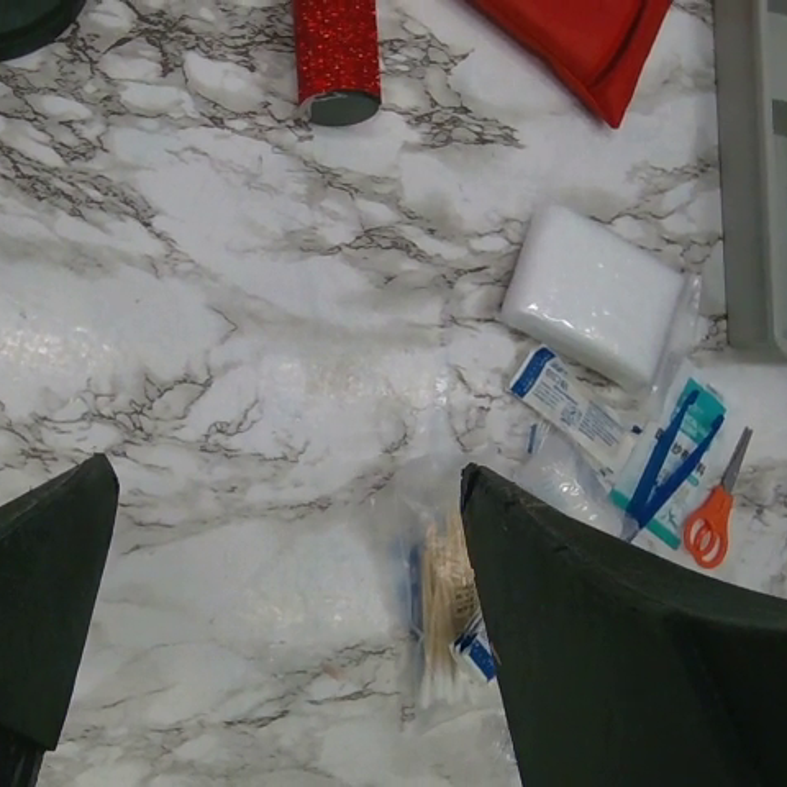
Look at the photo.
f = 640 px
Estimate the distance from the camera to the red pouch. I'd estimate 33.8 cm.
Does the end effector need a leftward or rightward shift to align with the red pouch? Right, that's it.
